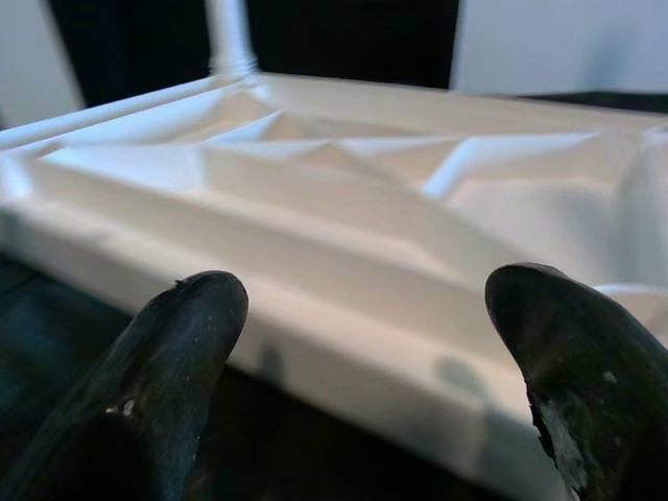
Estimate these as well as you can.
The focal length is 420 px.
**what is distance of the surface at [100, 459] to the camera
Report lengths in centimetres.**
Its depth is about 5.6 cm.

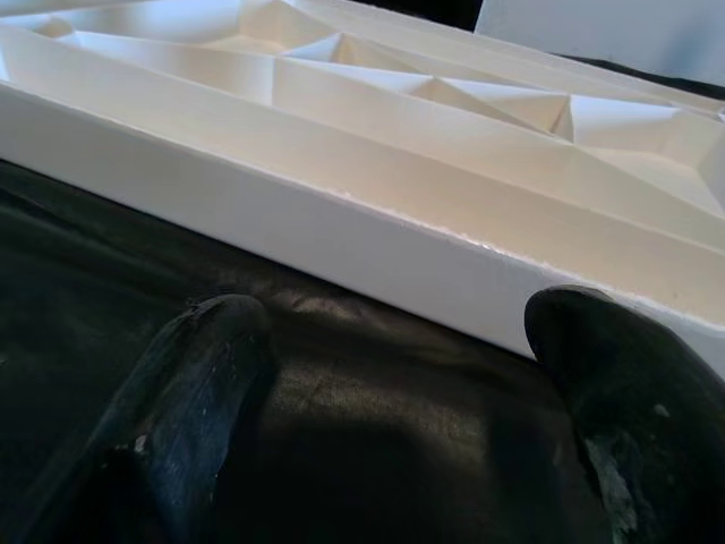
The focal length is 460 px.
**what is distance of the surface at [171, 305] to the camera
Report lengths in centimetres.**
Its depth is about 12.7 cm.

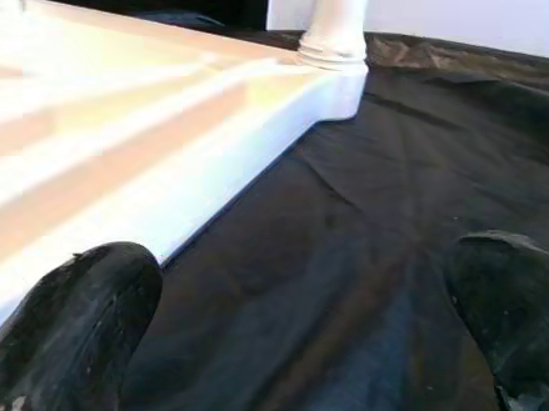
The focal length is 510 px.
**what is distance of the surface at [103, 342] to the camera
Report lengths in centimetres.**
Its depth is about 7.2 cm.

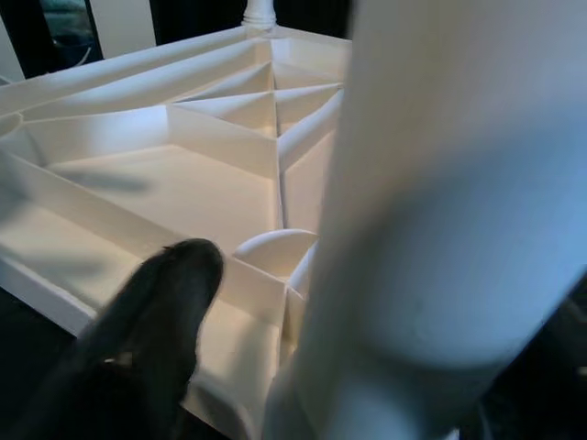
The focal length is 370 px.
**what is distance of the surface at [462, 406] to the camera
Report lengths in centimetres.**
Its depth is about 6.3 cm.

